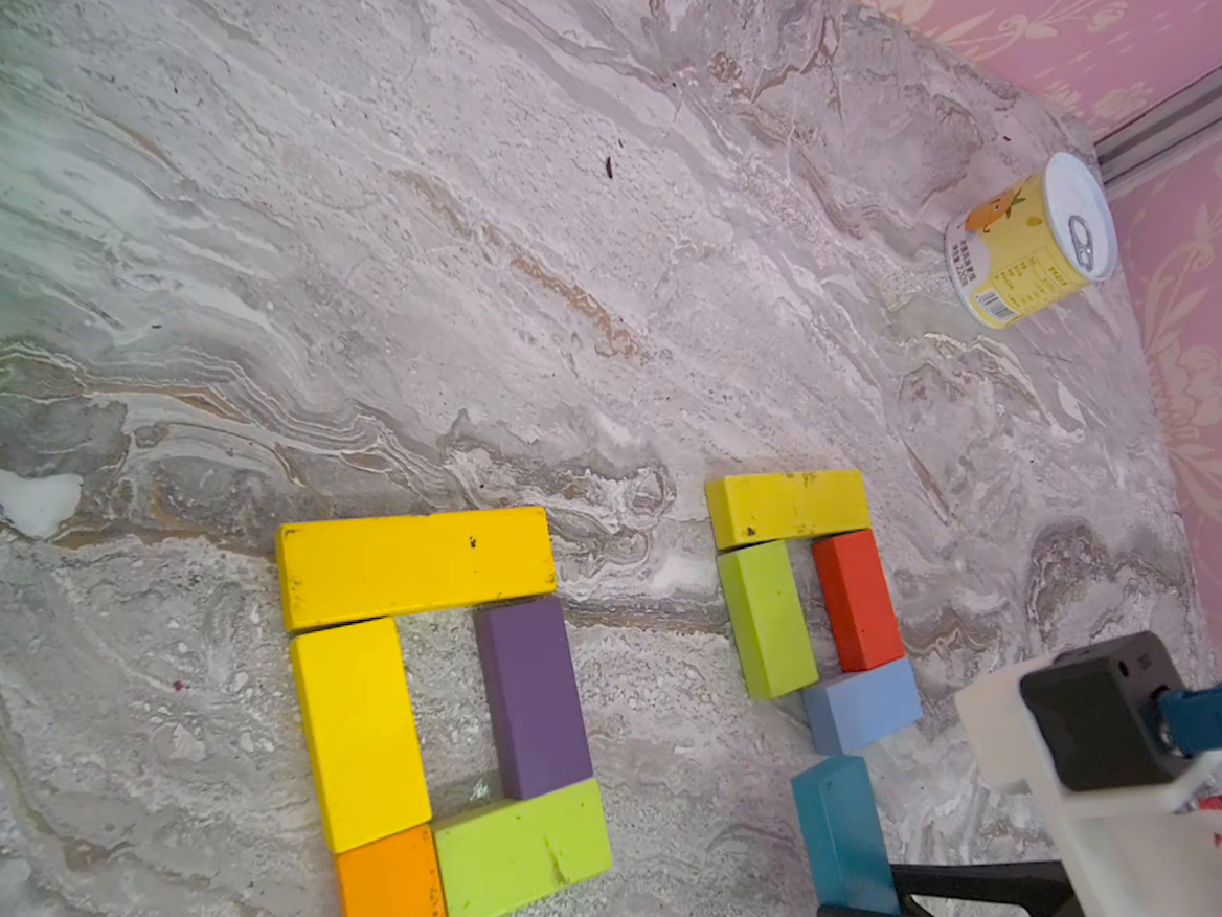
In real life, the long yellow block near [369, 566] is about 9 centimetres long.
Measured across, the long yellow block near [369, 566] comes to 3 centimetres.
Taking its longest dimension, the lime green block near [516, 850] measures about 6 centimetres.
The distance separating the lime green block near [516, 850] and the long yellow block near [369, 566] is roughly 10 centimetres.
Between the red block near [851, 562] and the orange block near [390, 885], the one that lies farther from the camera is the red block.
